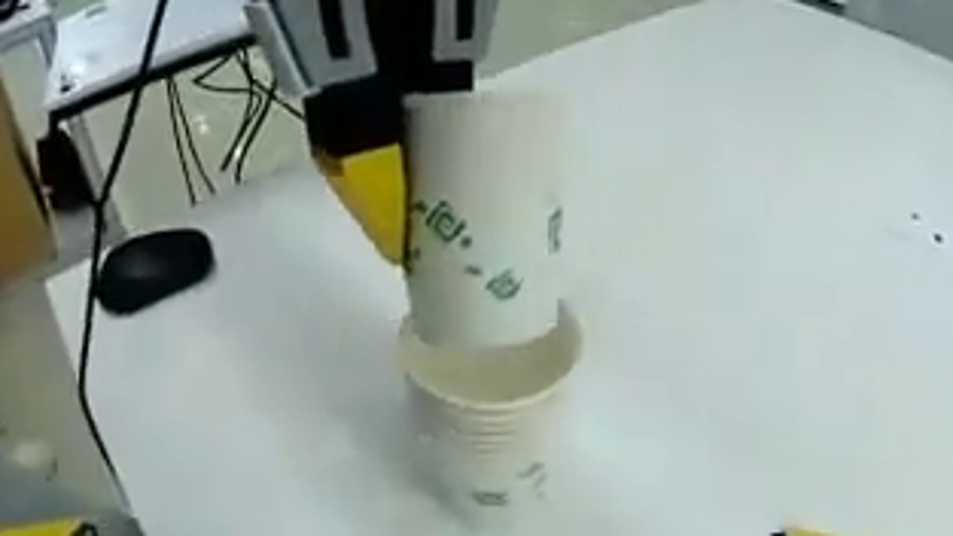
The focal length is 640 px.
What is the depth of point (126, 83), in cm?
46.4
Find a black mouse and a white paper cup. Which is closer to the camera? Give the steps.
Black mouse: at (156, 266), depth ≈ 45.4 cm
White paper cup: at (488, 153), depth ≈ 19.1 cm
Depths: 19.1 < 45.4
Closer: white paper cup
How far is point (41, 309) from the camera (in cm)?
157.9
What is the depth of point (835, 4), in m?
1.466
